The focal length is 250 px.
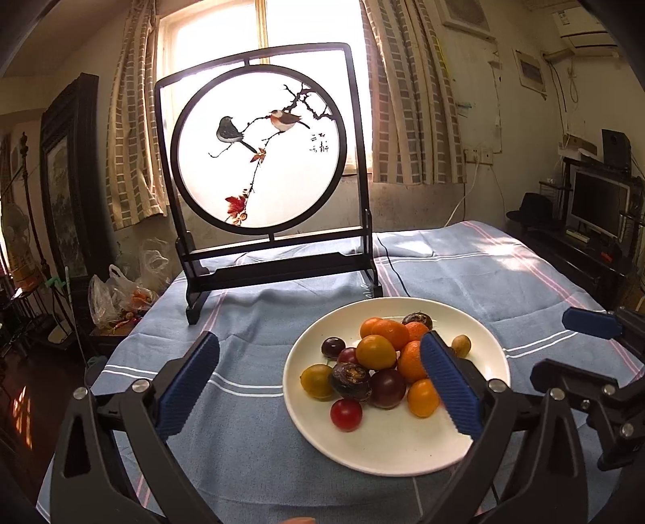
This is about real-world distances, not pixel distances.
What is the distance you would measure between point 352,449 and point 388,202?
1.080 m

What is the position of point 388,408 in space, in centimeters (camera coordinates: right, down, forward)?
(7.2, 14.9, 22.0)

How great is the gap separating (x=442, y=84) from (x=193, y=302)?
1.156 m

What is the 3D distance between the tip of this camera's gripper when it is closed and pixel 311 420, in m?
0.139

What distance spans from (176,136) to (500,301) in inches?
24.48

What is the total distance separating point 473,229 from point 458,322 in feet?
1.566

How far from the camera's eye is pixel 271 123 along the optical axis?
0.353 metres

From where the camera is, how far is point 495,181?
3.348 feet

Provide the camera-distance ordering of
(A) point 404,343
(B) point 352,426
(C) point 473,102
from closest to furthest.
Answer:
(B) point 352,426, (A) point 404,343, (C) point 473,102

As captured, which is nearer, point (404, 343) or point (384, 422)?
point (384, 422)

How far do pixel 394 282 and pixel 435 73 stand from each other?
955 millimetres

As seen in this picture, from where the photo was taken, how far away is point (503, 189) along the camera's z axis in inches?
40.61

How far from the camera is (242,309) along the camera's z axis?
41.6cm

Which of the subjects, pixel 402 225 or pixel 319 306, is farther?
pixel 402 225

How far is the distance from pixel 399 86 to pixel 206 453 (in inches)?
44.12

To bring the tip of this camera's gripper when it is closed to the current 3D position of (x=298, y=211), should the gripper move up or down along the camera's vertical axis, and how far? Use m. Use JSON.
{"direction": "up", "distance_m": 0.127}

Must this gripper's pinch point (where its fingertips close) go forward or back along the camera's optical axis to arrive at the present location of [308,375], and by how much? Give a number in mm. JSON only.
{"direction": "forward", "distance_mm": 108}

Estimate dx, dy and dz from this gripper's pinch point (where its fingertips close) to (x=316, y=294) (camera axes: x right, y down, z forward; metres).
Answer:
(-0.004, 0.020, 0.325)

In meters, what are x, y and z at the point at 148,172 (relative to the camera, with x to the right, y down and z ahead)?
(-0.768, -0.417, 0.869)

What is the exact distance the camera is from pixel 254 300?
1.451ft

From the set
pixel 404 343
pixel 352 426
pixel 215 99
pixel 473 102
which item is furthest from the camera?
pixel 473 102

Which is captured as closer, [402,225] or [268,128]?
[268,128]

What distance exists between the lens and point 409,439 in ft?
0.594

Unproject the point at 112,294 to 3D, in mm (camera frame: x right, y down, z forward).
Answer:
(-970, 136, 859)

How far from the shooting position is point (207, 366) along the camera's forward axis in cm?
9.5

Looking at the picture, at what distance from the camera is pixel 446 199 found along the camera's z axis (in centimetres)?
107.1

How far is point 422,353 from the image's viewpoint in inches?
4.18
